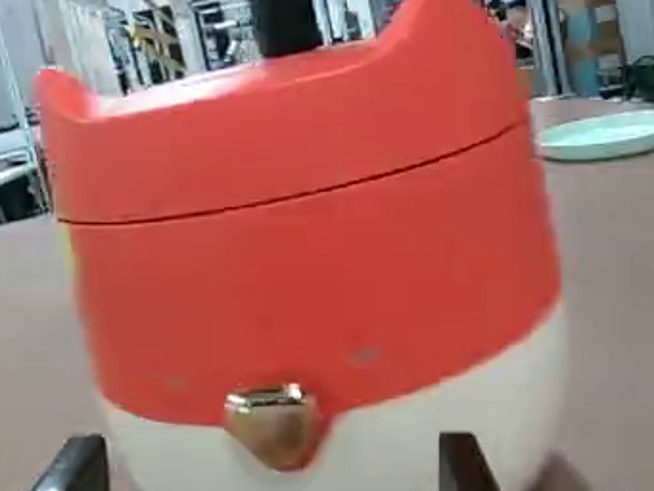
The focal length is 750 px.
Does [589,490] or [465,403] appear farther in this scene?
[589,490]

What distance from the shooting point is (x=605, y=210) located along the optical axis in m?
0.641

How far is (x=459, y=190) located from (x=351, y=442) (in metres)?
0.077

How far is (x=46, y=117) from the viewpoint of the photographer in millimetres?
223

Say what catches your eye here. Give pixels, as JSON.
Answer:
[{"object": "cream base band", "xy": [334, 480]}]

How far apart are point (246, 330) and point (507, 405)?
0.275ft

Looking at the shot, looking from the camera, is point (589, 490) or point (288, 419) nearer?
point (288, 419)

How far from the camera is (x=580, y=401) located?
13.87 inches

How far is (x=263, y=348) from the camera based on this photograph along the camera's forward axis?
0.206 meters

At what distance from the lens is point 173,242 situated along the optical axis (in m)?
0.203

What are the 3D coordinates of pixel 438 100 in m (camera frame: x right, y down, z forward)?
(0.030, -0.039, 0.200)

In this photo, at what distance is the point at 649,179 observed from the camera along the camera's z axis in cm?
70.8

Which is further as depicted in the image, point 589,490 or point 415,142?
point 589,490

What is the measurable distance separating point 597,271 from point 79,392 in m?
0.355

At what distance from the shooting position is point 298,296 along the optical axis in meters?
0.201

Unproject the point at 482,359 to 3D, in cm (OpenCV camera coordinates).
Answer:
(4.5, 3.3, 21.9)

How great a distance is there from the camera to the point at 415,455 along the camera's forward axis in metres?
0.217

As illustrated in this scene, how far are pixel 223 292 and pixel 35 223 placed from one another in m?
1.206
